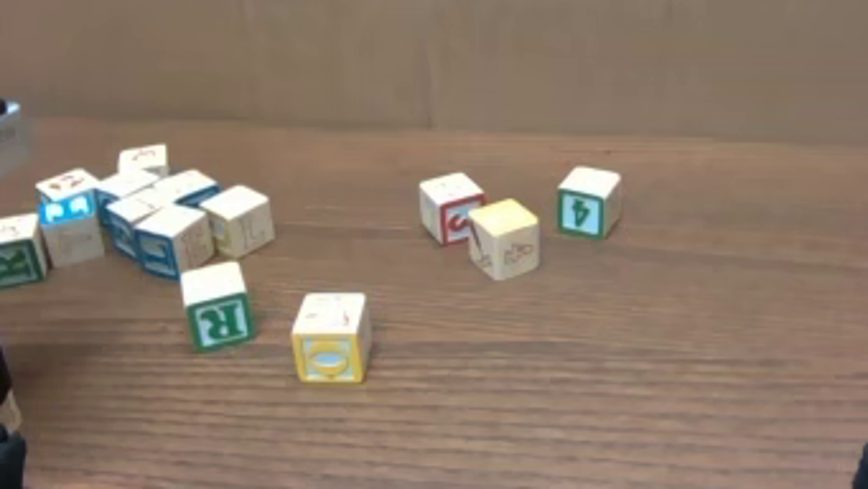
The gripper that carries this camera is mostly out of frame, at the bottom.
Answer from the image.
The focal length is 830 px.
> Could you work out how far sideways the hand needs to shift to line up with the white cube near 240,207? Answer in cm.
Best guess: 13.2 cm to the left.
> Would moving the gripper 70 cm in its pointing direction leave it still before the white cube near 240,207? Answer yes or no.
No.
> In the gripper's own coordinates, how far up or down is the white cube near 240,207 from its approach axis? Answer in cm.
The gripper should go 15.3 cm down.
